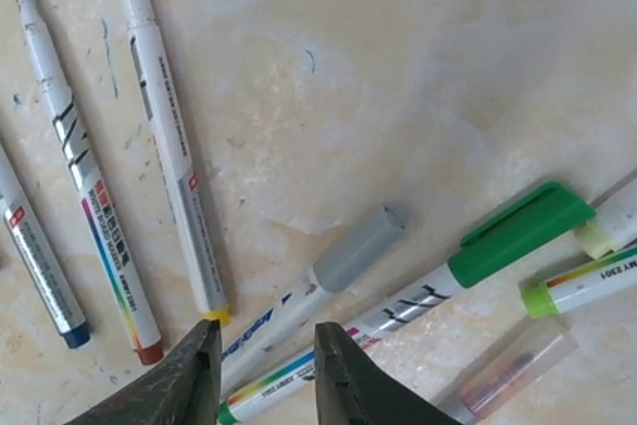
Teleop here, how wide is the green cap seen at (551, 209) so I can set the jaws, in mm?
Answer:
15 mm
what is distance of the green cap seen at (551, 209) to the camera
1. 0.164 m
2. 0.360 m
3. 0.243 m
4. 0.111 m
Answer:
1. 0.164 m
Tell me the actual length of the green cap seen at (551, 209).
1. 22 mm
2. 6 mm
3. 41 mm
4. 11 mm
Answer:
3. 41 mm
